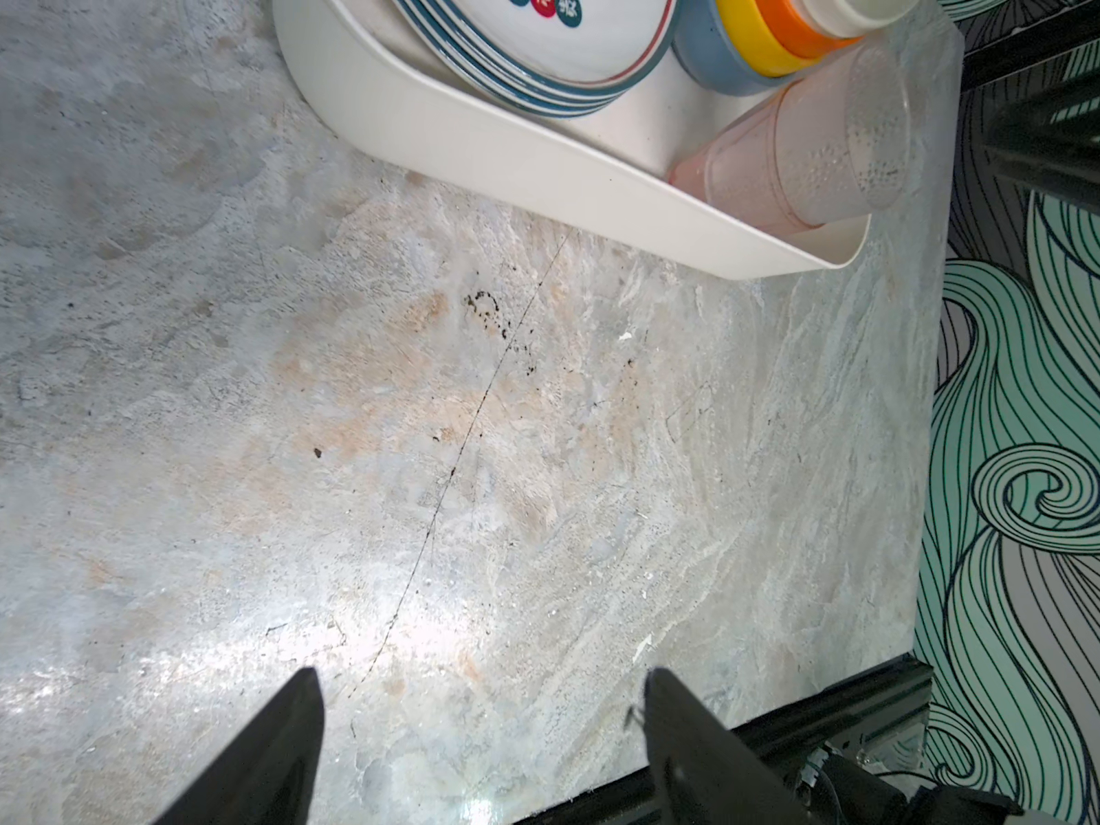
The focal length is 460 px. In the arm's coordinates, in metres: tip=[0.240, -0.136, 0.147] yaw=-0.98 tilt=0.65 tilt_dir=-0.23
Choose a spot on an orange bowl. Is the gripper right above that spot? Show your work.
Orange bowl: pixel (806, 44)
Spot straight below the gripper: (328, 531)
Error right in the picture ≈ 0.247 m
Error up in the picture ≈ 0.245 m
Picture right, in the arm's axes = (cos(yaw), sin(yaw)) = (cos(-0.98), sin(-0.98)) = (0.557, -0.830)
Picture up, in the arm's axes = (-sin(yaw), cos(yaw)) = (0.830, 0.557)
Move = error right · picture right + error up · picture up = 0.247 · (0.557, -0.830) + 0.245 · (0.830, 0.557) = (0.341, -0.069) m
Goal = tip + move = (0.240, -0.136) + (0.341, -0.069) = (0.581, -0.205) m
Length of the move = √(0.341² + (-0.069)²) = 0.348 m
Lined up (within 0.02 m)? 0.348 ≥ 0.02, so no
